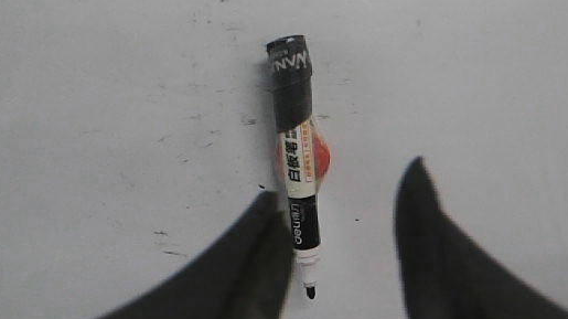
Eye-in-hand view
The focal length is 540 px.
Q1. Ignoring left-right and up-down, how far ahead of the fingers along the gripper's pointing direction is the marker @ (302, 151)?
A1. That'd be 15.0 centimeters.

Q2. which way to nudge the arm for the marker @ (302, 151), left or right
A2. Left, as far as I can tell.

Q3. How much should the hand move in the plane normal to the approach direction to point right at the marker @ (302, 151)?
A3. Move 1.9 centimeters to the left and 4.4 centimeters down.

